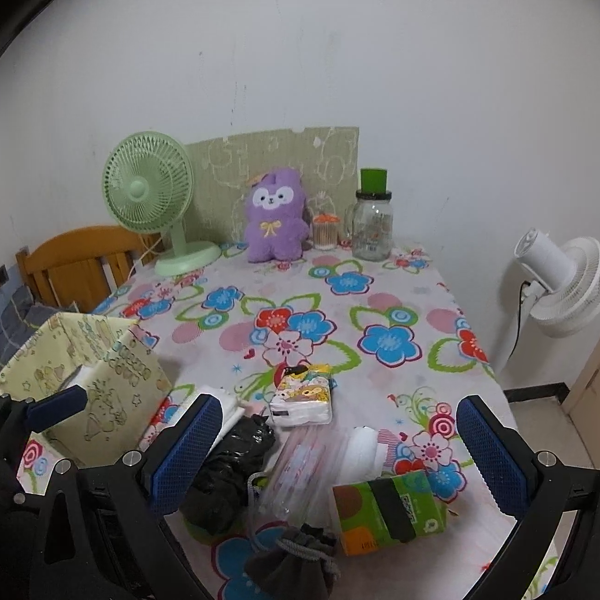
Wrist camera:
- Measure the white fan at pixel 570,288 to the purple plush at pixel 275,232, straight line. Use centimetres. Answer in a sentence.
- The distance separating the white fan at pixel 570,288 and the purple plush at pixel 275,232 is roughly 68.2 centimeters.
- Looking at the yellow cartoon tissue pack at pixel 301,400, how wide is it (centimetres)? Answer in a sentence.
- The real-world width of the yellow cartoon tissue pack at pixel 301,400 is close to 4.9 centimeters.
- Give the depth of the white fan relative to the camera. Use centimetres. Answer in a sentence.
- In camera coordinates, the white fan has a depth of 50.2 centimeters.
